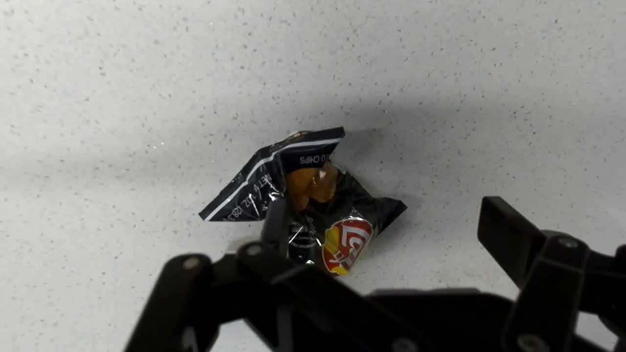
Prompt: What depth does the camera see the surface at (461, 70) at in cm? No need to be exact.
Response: 30 centimeters.

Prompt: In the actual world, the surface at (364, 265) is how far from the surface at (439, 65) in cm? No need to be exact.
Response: 20 centimeters.

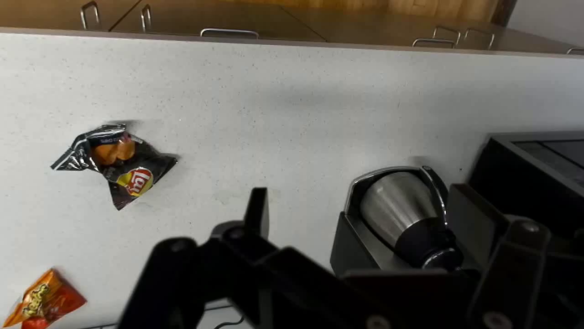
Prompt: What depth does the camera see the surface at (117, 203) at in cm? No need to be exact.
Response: 55 centimeters.

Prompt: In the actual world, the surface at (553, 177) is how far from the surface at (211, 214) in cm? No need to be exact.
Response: 63 centimeters.

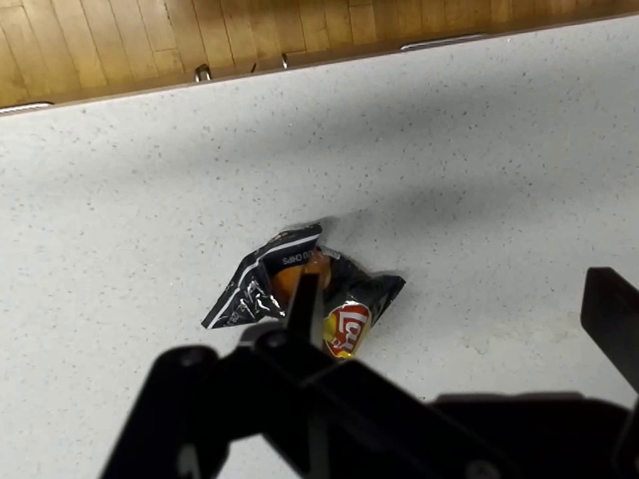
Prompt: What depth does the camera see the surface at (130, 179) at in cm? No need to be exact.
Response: 39 centimeters.

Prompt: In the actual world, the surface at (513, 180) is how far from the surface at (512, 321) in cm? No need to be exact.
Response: 15 centimeters.

